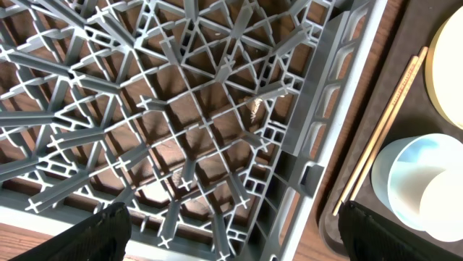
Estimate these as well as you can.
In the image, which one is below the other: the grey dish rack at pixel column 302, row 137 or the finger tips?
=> the finger tips
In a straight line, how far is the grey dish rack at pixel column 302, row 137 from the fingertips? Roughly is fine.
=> 18 centimetres
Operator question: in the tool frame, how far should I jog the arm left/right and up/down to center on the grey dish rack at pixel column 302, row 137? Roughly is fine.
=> right: 8 centimetres, then down: 4 centimetres
